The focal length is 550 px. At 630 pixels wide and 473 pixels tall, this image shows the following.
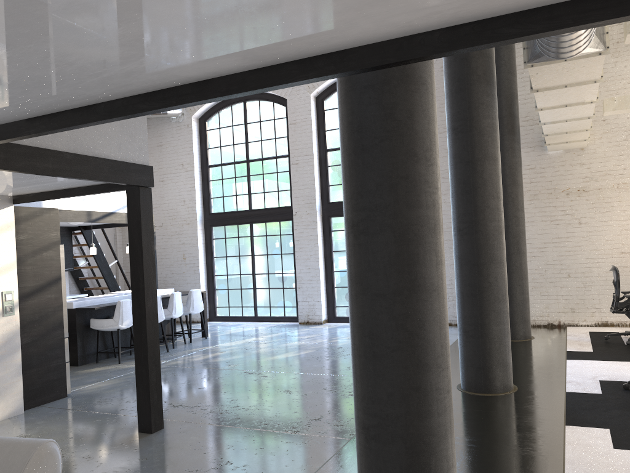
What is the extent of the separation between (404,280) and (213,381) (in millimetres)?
4592

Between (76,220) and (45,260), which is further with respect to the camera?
(76,220)

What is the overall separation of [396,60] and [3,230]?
512 centimetres

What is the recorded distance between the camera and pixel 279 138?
39.1 ft

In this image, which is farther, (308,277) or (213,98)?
(308,277)

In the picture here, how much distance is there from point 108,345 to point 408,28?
26.4 ft

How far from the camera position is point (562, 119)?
6.83 m

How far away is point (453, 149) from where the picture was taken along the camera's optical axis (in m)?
5.67

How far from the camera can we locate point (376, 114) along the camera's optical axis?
273 cm

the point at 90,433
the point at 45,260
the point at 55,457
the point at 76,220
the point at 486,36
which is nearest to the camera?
the point at 486,36

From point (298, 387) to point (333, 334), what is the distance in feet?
12.2

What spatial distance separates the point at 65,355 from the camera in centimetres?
634

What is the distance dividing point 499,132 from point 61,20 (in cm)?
769

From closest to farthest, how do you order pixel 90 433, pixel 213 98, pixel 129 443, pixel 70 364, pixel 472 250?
pixel 213 98, pixel 129 443, pixel 90 433, pixel 472 250, pixel 70 364

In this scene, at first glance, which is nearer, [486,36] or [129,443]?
[486,36]

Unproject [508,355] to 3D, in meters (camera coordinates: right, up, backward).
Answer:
(1.98, -1.13, -5.57)

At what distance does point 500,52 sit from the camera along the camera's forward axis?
328 inches

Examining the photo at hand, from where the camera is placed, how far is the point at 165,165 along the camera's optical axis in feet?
42.2

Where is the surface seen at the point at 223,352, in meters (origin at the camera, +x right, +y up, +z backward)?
(-1.44, -1.70, -8.62)

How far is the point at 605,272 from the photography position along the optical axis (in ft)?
29.7

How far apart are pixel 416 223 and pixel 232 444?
2.73 m

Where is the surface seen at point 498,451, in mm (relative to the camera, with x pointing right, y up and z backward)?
(1345, -1518, -4008)

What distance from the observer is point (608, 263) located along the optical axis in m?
9.02
